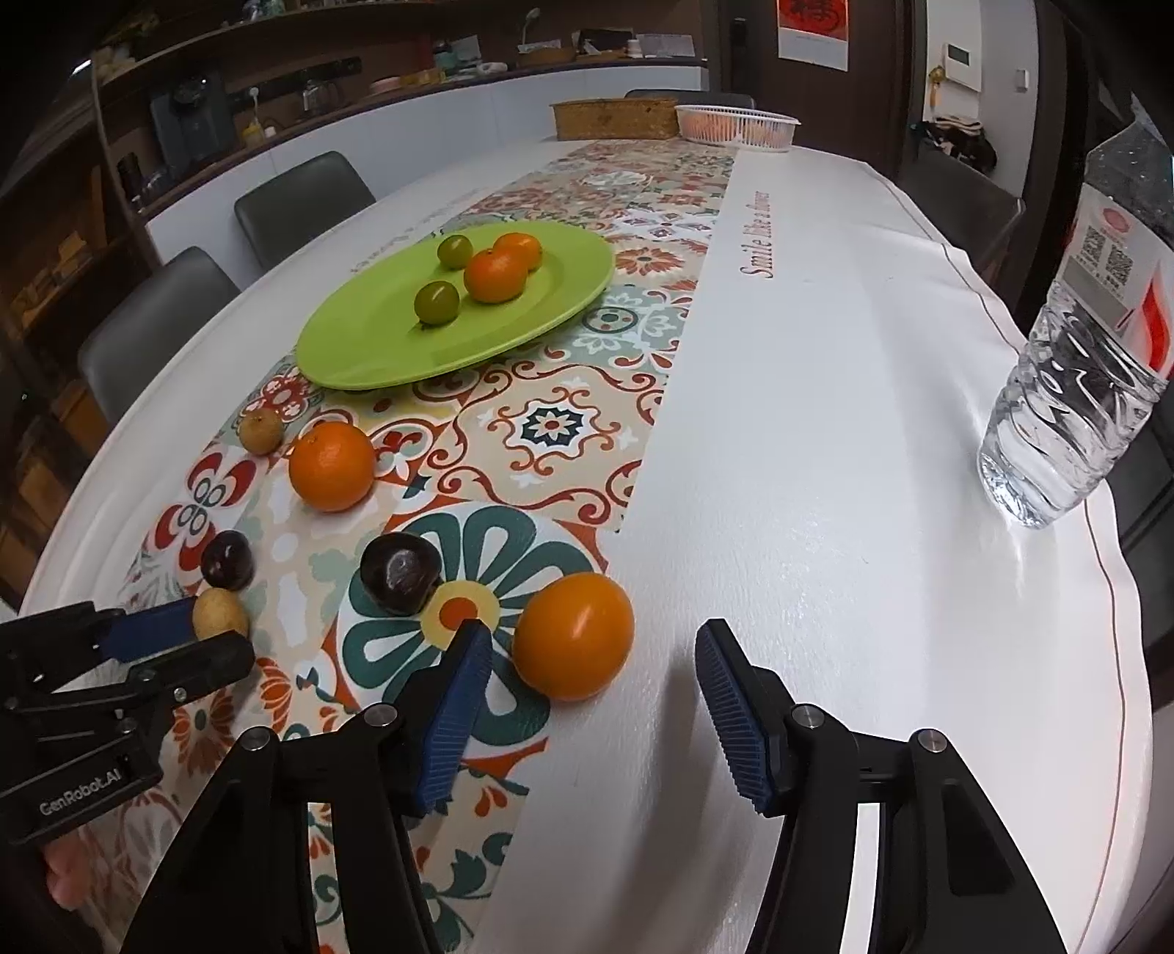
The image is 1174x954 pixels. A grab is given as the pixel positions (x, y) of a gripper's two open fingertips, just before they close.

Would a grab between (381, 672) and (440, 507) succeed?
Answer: Yes

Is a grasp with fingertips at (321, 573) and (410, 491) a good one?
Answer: No

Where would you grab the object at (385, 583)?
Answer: [[362, 631], [461, 536]]

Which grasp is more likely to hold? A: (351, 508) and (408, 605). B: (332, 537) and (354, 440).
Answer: B

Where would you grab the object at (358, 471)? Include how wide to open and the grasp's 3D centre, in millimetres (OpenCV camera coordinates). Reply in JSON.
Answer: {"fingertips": [[282, 514], [398, 430]], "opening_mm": 68, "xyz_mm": [-116, -15, 182]}

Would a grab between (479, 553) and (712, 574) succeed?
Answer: No

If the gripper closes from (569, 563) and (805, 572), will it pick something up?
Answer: No

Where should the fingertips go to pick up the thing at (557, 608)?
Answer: [[487, 679], [668, 613]]

